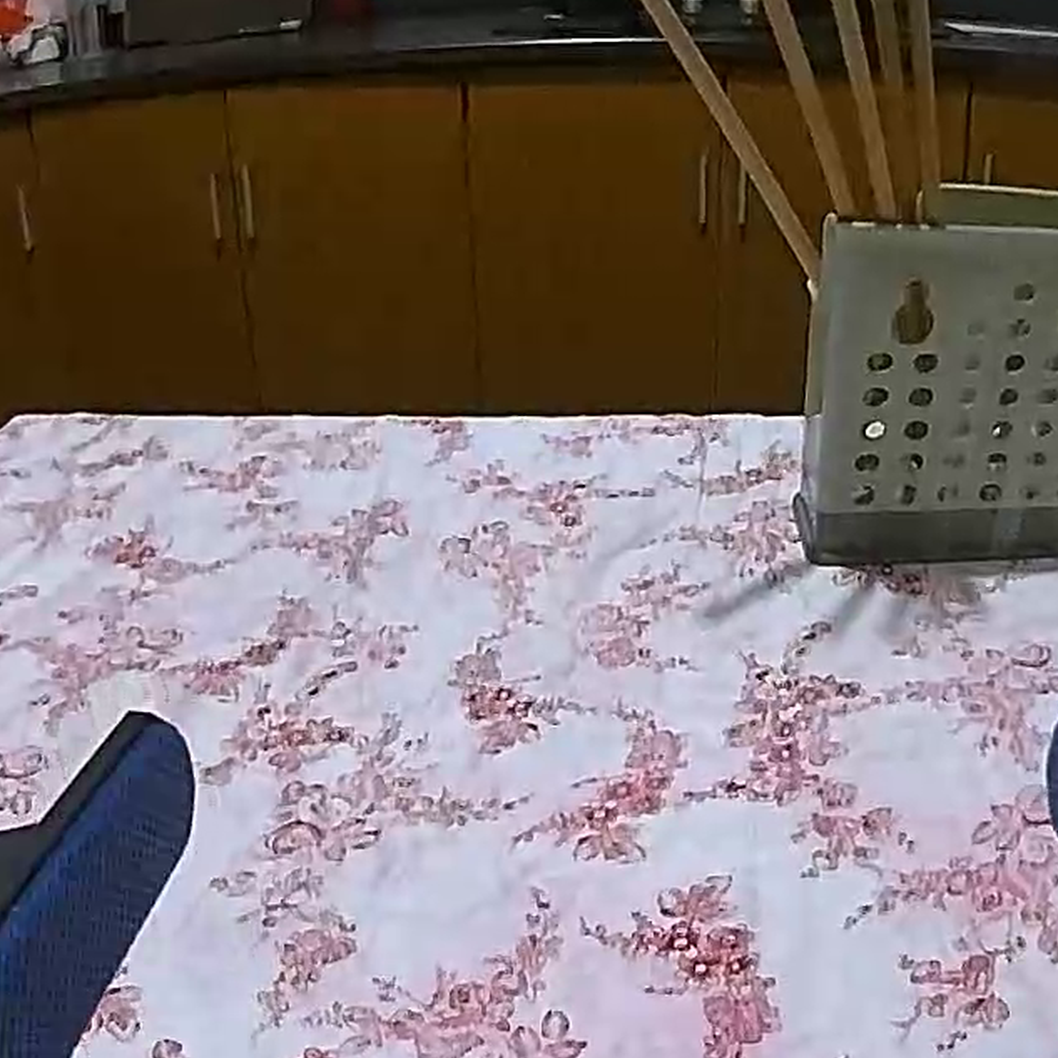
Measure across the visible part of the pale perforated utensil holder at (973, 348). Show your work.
Physical size ≈ 15.6 cm
Edge pixels: (959, 561), (993, 187)
Size in the image = √((993 - 959)² + (561 - 187)²) = 376 px
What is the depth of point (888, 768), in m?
0.304
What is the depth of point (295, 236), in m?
1.548
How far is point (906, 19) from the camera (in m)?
0.317
